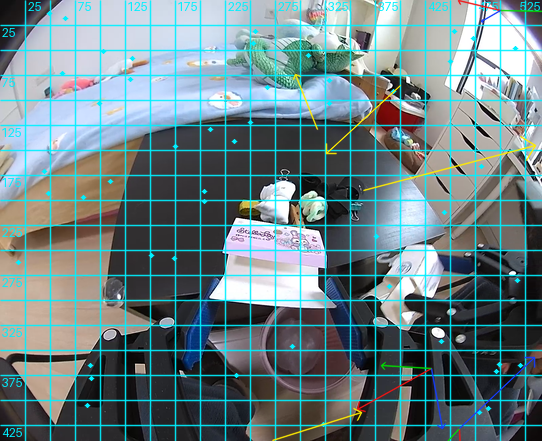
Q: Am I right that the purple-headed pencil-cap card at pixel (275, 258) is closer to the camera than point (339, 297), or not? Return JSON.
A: {"result": false}
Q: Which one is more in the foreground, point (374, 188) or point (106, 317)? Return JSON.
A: {"result": "point (374, 188)"}
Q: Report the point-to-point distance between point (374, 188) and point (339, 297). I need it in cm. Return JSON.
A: {"result_cm": 32.6}
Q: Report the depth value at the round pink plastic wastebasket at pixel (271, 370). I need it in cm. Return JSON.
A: {"result_cm": 31.6}
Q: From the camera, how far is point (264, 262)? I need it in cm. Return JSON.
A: {"result_cm": 13.7}
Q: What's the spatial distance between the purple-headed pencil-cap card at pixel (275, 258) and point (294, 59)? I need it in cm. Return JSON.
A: {"result_cm": 60.7}
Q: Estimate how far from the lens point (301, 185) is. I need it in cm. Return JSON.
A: {"result_cm": 33.4}
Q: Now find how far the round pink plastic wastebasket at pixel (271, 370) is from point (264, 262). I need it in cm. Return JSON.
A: {"result_cm": 29.1}
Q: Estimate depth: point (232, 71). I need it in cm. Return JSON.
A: {"result_cm": 67.3}
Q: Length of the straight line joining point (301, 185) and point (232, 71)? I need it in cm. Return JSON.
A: {"result_cm": 71.0}
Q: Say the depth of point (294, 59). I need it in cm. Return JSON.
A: {"result_cm": 45.2}
